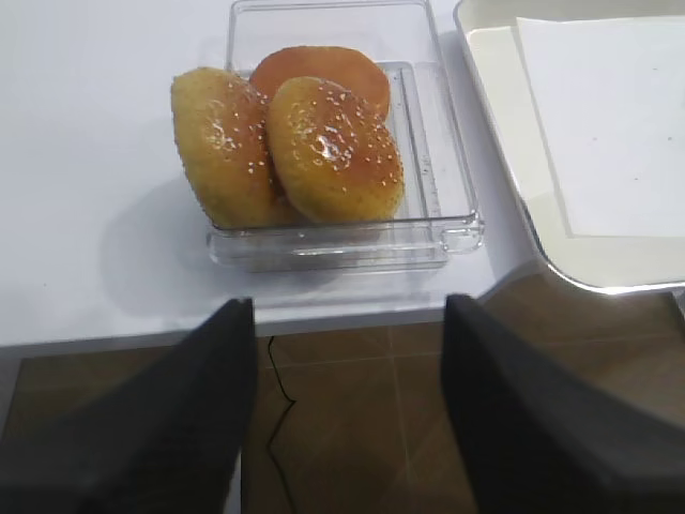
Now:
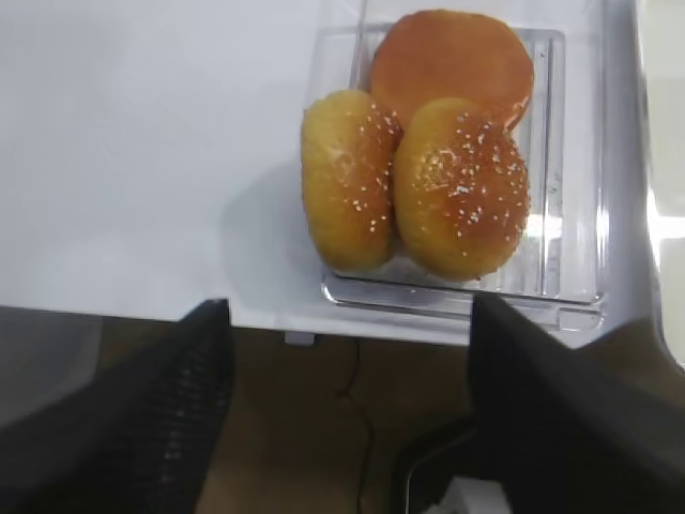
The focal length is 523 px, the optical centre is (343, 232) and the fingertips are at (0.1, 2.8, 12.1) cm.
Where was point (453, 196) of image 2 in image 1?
[323, 135]
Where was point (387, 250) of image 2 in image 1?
[272, 204]
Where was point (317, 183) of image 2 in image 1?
[187, 125]
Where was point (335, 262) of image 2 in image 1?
[216, 207]
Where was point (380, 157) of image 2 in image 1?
[251, 112]
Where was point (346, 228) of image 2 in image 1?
[222, 165]
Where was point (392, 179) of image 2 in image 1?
[265, 131]
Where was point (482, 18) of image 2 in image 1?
[339, 49]
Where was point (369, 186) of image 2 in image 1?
[243, 130]
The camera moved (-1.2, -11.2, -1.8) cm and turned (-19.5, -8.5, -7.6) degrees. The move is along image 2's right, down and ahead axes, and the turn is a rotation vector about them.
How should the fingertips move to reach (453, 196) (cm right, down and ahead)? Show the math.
In image 1: (323, 135)
Lens distortion: small
Corrected for the turn = (323, 135) rotated by (19.5, 8.5, 7.6) degrees = (432, -68)
Parallax in y = -68 - 196 = -264 px
Pixels from centre = -68 - 232 = -300 px
Depth = (focal length · move down - pixels from centre · move ahead) / parallax = (523 · (-11.2) - (-300) · (-1.8)) / (-264) = (-5857.6 - 540) / (-264) = -6397.6 / (-264) = 24.2 cm
Right of the camera = (x - centre x) · depth / focal length = (453 - 343) · 24.2 / 523 = 5.1 cm
Down from the camera = (y - centre y) · depth / focal length = (196 - 232) · 24.2 / 523 = -1.7 cm
Offset = (right, down, depth) - fingertips = (5.1, -1.7, 24.2) - (0.1, 2.8, 12.1) = (5.0, -4.5, 12.1) cm
If I closed now, would that point be between the fingertips? no
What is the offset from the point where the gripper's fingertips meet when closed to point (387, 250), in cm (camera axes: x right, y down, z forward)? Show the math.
In image 1: (272, 204)
Lens distortion: small
Corrected for the turn = (272, 204) rotated by (19.5, 8.5, 7.6) degrees = (365, 11)
Parallax in y = 11 - 250 = -239 px
Pixels from centre = 11 - 232 = -221 px
Depth = (focal length · move down - pixels from centre · move ahead) / parallax = (523 · (-11.2) - (-221) · (-1.8)) / (-239) = (-5857.6 - 397.8) / (-239) = -6255.4 / (-239) = 26.2 cm
Right of the camera = (x - centre x) · depth / focal length = (387 - 343) · 26.2 / 523 = 2.2 cm
Down from the camera = (y - centre y) · depth / focal length = (250 - 232) · 26.2 / 523 = 0.9 cm
Offset = (right, down, depth) - fingertips = (2.2, 0.9, 26.2) - (0.1, 2.8, 12.1) = (2.1, -1.9, 14.1) cm
If I closed now, would that point be between the fingertips? no
